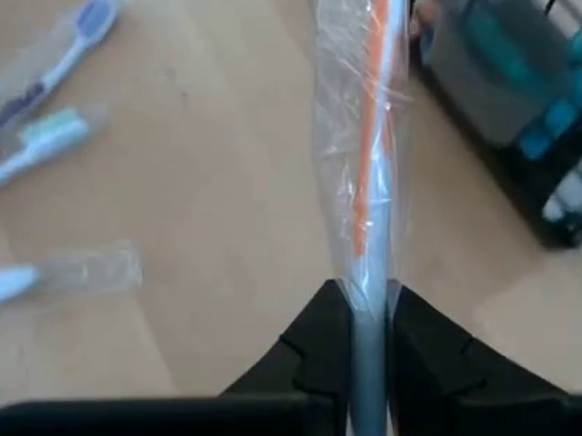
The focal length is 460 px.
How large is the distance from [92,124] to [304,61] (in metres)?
0.124

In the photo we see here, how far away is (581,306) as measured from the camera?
214 mm

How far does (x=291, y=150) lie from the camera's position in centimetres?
25.0

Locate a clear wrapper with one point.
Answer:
(360, 129)

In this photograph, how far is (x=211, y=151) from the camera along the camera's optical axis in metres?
0.252

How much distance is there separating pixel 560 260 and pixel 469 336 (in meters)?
0.182

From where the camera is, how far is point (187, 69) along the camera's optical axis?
0.269m

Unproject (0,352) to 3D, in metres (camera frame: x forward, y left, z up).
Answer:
(0.226, 0.137, -0.064)

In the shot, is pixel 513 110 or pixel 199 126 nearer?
pixel 513 110

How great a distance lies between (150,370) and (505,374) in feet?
0.624

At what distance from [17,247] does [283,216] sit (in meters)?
0.136

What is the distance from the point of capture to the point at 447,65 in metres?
0.187

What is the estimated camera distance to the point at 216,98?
0.262 metres

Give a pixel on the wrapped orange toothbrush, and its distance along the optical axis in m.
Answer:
(360, 274), 0.090 m

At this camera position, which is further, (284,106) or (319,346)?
(284,106)

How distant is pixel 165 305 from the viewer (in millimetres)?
228

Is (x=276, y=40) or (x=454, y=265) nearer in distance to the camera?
(x=454, y=265)

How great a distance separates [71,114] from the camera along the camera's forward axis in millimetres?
254

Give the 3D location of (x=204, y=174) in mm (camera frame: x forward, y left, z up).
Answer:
(248, 46, 23)
